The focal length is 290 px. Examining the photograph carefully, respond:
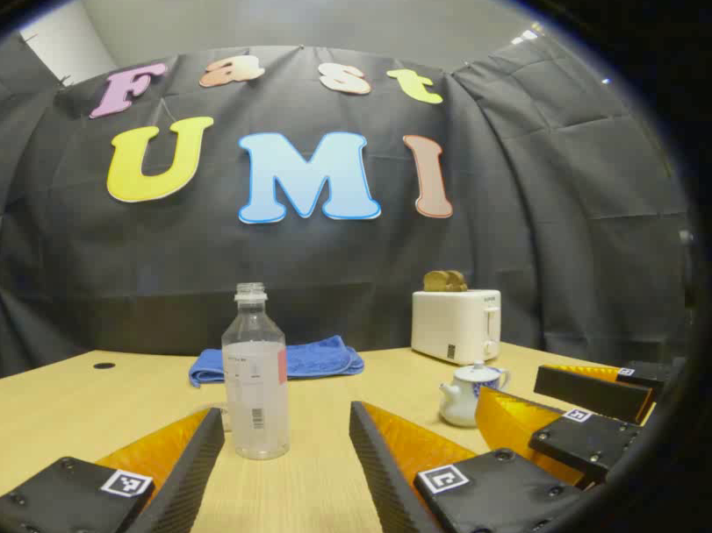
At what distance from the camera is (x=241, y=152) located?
0.686 metres

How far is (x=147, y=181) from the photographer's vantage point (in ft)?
1.965

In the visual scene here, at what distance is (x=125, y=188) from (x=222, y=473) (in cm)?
83.6

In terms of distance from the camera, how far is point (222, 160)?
2.190ft

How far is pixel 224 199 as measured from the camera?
0.655 m

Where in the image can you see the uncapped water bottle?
[255,375]

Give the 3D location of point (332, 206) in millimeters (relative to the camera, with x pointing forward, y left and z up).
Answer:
(725, 57, 180)

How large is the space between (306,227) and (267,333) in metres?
0.502

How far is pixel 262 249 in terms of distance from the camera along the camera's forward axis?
66.5cm

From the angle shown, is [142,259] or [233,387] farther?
[142,259]

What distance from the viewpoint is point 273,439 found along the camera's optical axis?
0.745 ft

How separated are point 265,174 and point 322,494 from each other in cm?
76.4

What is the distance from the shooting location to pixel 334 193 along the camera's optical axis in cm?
73.2

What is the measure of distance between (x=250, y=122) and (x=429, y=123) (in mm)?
623

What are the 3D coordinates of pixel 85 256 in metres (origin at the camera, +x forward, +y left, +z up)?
(0.516, 0.748, 0.054)

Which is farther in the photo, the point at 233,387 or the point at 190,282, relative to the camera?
the point at 190,282

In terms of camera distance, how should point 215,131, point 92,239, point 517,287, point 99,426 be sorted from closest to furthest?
point 99,426, point 92,239, point 215,131, point 517,287

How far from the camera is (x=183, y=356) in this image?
0.588m
